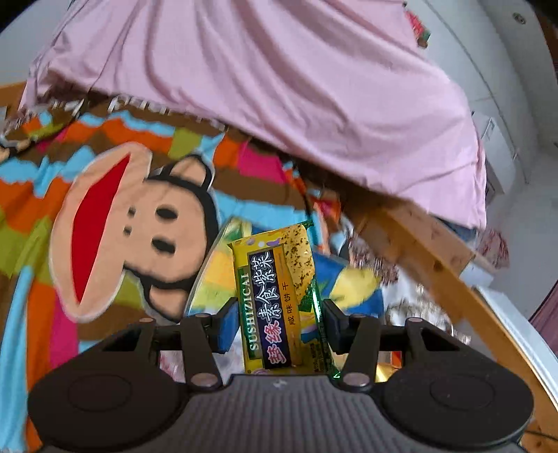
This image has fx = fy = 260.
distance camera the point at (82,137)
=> 34.5 cm.
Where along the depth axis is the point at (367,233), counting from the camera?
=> 82.1 cm.
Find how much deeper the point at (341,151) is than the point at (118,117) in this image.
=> 23.4 cm.
